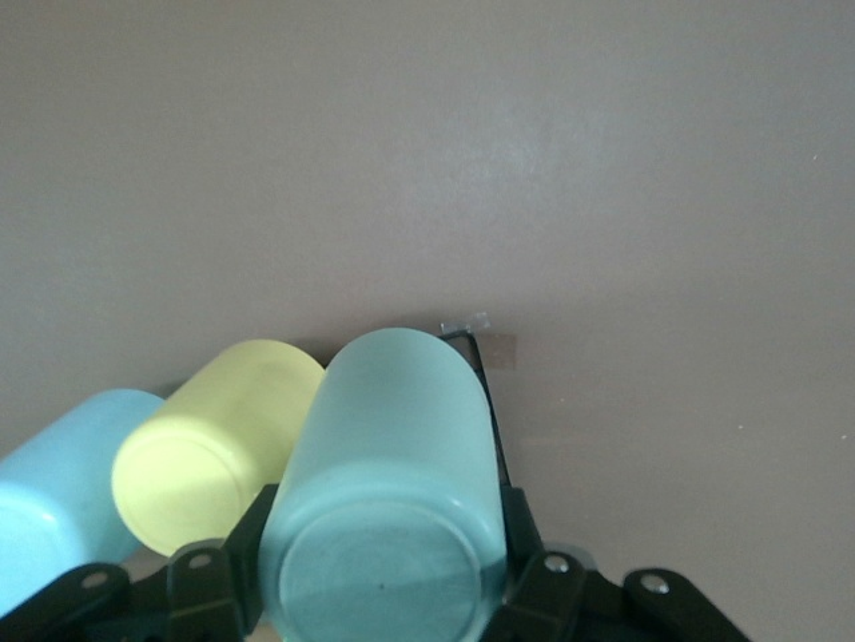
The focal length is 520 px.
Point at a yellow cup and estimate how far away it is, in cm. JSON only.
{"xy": [221, 442], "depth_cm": 18.3}
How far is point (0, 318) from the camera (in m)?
0.342
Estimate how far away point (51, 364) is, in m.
0.346
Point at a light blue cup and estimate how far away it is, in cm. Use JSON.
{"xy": [54, 490], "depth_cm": 19.6}
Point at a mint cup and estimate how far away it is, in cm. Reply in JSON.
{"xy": [393, 442], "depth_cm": 11.8}
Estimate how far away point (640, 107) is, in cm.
31.6
